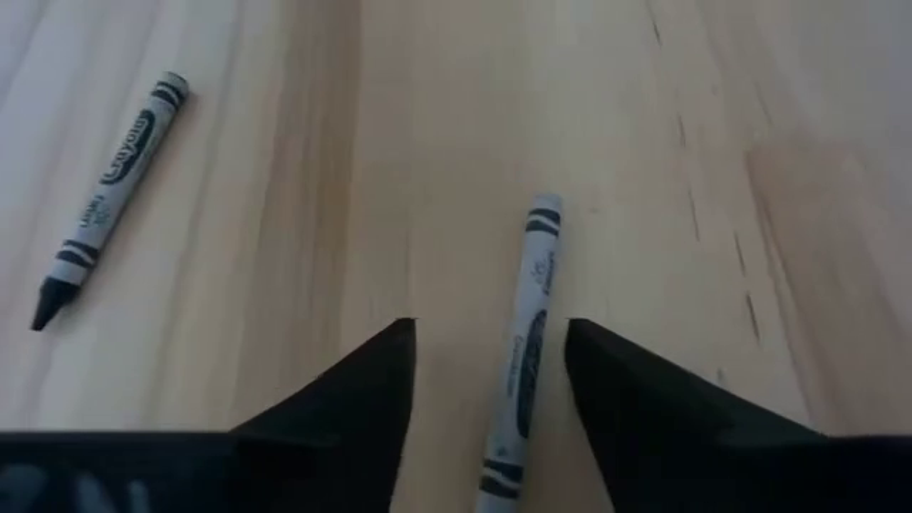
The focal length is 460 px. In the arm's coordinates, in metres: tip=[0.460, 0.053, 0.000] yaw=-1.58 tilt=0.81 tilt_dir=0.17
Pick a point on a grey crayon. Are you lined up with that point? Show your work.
Grey crayon: pixel (520, 342)
Where the gripper would land if lowered straight down: (501, 341)
Error right in the image ≈ 0.005 m
Error up in the image ≈ -0.002 m
Image right, in the arm's axes = (cos(yaw), sin(yaw)) = (cos(-1.58), sin(-1.58)) = (-0.009, -1.000)
Image up, in the arm's axes = (-sin(yaw), cos(yaw)) = (1.000, -0.009)
Move = error right × image right + error up × image up = 0.005 × (-0.009, -1.000) + (-0.002) × (1.000, -0.009) = (-0.002, -0.005) m
New position = tip + move = (0.460, 0.053) + (-0.002, -0.005) = (0.458, 0.048) m
Distance to move = √((-0.002)² + (-0.005)²) = 0.005 m
Lined up (within 0.02 m)? 0.005 < 0.02, so yes
